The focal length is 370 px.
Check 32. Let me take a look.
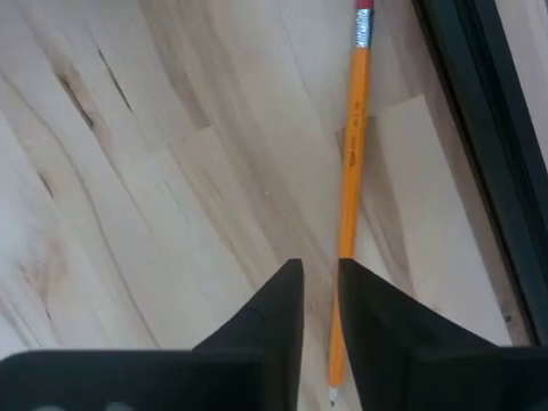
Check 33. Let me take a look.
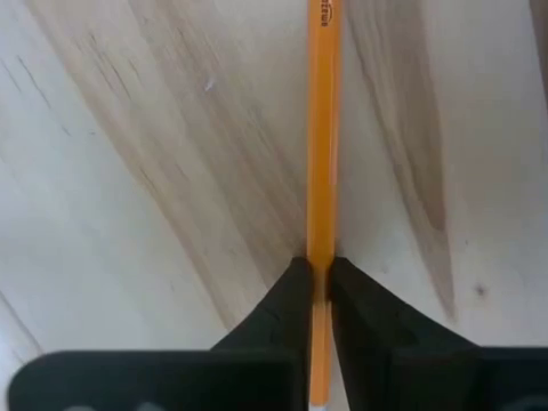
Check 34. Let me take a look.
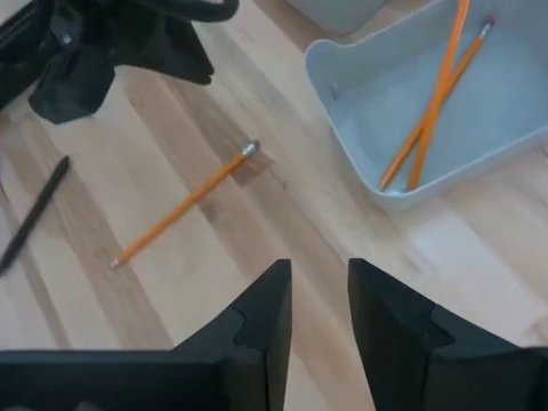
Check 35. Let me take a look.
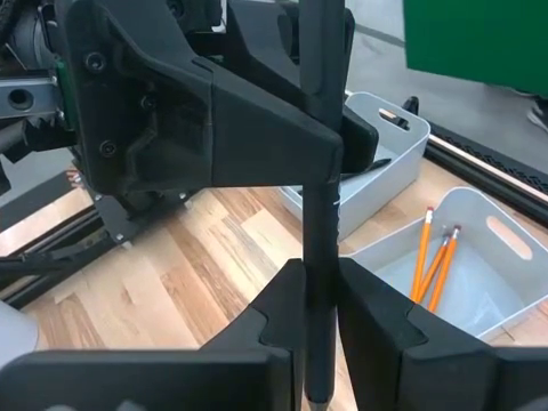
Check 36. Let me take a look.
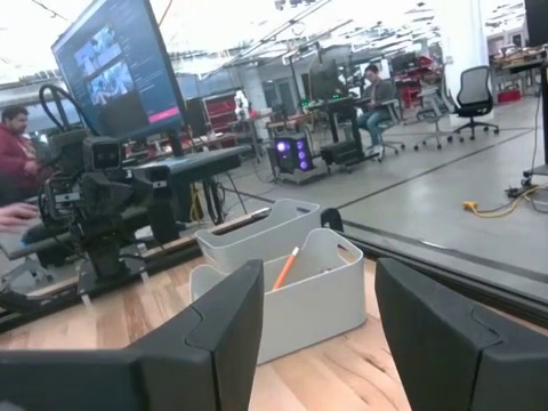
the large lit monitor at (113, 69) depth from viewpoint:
118.0 cm
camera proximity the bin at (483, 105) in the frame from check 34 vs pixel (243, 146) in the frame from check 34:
the bin at (483, 105) in the frame from check 34
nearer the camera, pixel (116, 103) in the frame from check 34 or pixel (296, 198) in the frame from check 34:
pixel (296, 198) in the frame from check 34
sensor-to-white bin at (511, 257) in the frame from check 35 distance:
37.4 cm
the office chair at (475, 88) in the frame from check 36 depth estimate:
496.7 cm
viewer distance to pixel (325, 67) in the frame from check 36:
509.0 cm
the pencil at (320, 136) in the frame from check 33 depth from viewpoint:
8.8 cm
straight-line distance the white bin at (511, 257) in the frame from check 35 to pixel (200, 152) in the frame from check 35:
38.6 cm
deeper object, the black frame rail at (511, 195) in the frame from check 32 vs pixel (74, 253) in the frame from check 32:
pixel (74, 253) in the frame from check 32
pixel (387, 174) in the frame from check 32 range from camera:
16.2 cm
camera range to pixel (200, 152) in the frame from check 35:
10.4 cm
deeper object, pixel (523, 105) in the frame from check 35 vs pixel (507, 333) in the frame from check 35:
pixel (523, 105) in the frame from check 35
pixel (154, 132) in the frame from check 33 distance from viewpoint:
9.2 cm
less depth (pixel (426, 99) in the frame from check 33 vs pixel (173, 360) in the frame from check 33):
pixel (173, 360) in the frame from check 33
